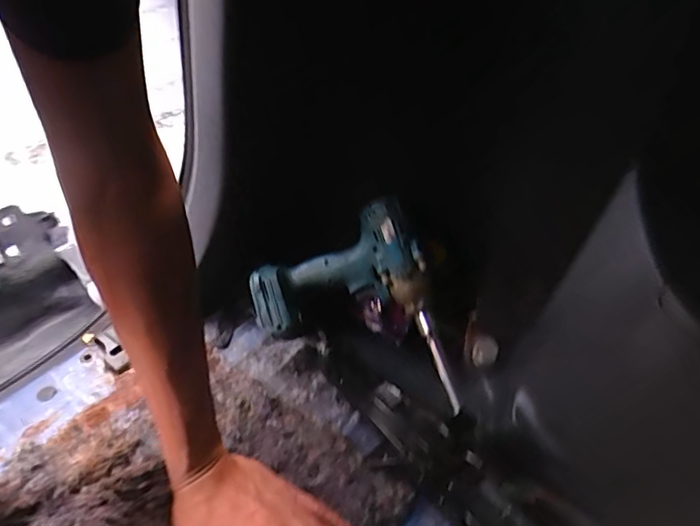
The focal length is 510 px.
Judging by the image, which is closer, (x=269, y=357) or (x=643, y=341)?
(x=643, y=341)

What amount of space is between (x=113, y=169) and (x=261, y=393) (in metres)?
0.303

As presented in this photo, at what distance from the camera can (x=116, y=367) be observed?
569mm

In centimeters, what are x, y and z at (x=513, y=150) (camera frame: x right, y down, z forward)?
(11.2, -7.7, 34.8)

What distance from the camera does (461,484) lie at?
1.537 feet

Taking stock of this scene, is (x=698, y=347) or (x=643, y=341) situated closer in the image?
(x=698, y=347)

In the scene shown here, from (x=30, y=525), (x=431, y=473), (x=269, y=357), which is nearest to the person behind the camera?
(x=30, y=525)

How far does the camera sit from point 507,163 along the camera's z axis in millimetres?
362

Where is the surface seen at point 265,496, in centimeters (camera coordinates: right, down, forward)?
(-7.4, 20.5, 44.7)

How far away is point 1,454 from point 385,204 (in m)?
0.450

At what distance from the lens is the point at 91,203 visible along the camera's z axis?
0.350m

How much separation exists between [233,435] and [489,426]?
0.888 feet

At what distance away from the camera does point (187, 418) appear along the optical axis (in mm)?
427

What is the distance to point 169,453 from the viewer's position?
17.07 inches

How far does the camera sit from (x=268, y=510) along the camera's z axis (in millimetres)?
434

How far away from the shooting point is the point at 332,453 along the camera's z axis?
0.519 m

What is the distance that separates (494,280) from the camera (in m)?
0.419

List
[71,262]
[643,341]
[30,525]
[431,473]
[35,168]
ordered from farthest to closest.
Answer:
[35,168] → [71,262] → [431,473] → [643,341] → [30,525]

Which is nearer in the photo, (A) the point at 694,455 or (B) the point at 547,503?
(A) the point at 694,455

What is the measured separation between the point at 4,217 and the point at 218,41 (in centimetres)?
104.3

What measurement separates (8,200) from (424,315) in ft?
5.765

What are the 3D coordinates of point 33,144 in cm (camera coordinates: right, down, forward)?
(-109.8, -41.0, 176.8)

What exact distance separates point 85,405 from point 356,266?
0.324 meters
